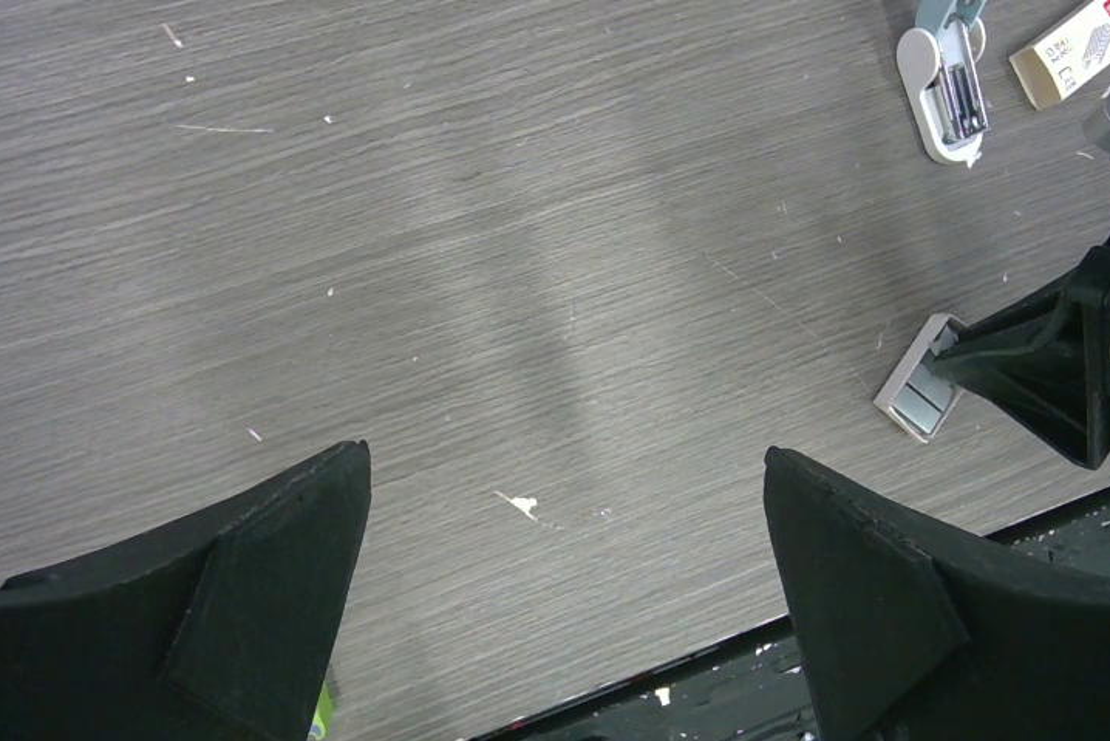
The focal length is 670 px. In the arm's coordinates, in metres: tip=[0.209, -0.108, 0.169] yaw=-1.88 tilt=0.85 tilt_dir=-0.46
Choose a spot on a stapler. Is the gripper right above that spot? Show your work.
Stapler: pixel (943, 45)
Where the gripper would land: (512, 402)
Offset right in the image ≈ 0.194 m
Offset up in the image ≈ 0.163 m
Image right, in the arm's axes = (cos(yaw), sin(yaw)) = (cos(-1.88), sin(-1.88)) = (-0.304, -0.953)
Image up, in the arm's axes = (-sin(yaw), cos(yaw)) = (0.953, -0.304)
Move = offset right × image right + offset up × image up = 0.194 × (-0.304, -0.953) + 0.163 × (0.953, -0.304) = (0.096, -0.234) m
New position = tip + move = (0.209, -0.108) + (0.096, -0.234) = (0.305, -0.342) m
Length of the move = √(0.096² + (-0.234)²) = 0.253 m
Lined up (within 0.02 m)? 0.253 ≥ 0.02, so no
